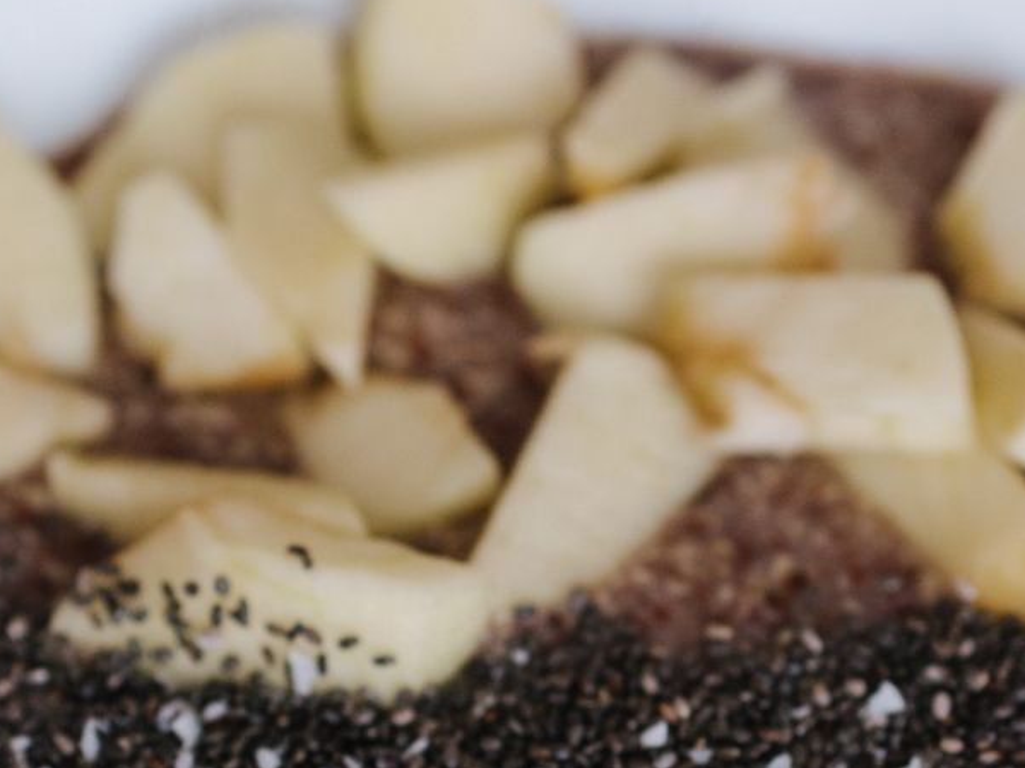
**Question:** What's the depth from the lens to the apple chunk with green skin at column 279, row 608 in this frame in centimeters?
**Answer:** 31.3

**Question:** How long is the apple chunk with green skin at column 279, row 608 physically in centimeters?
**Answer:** 3.5

